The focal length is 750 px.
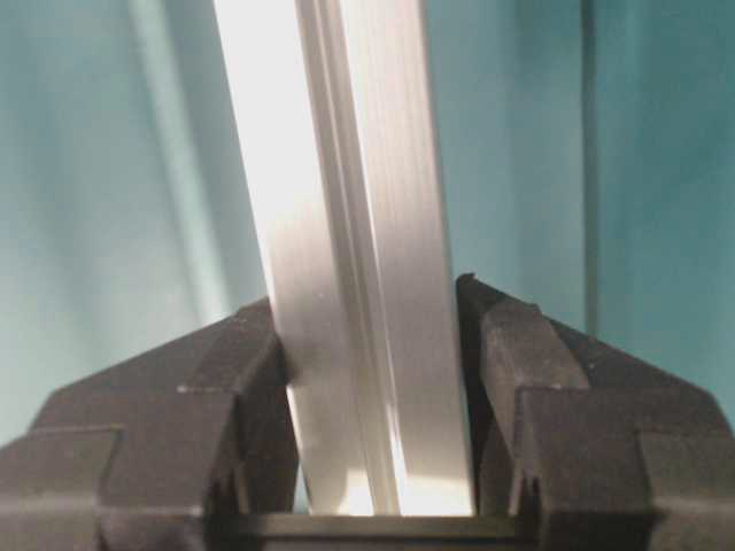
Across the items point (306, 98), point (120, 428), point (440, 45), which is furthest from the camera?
point (440, 45)

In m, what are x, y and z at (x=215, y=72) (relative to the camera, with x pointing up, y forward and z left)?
(0.097, 0.341, 0.067)

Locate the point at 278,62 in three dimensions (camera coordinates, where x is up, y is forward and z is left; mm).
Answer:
(34, 113, 13)

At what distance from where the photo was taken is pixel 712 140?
34.2 cm

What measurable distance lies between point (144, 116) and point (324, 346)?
0.260 metres

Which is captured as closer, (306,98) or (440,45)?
(306,98)

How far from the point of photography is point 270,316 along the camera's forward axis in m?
0.130

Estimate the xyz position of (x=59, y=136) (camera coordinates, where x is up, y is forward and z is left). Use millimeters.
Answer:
(71, 355, 144)

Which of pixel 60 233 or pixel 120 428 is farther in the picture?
pixel 60 233

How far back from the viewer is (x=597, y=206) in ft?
1.167

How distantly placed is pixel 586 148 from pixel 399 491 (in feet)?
0.827

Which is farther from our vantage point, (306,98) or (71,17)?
(71,17)

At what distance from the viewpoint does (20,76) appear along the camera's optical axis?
344 millimetres

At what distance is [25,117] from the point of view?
351 millimetres

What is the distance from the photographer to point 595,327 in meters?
0.380

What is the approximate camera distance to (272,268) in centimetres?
12.3

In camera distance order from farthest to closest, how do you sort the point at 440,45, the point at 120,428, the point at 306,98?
the point at 440,45
the point at 306,98
the point at 120,428

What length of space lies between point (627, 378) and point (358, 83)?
5.8cm

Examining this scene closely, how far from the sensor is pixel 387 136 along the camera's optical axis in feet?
0.379

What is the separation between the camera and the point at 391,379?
0.417 feet

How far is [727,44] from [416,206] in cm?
27.3

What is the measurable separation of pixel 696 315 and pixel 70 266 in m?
0.317
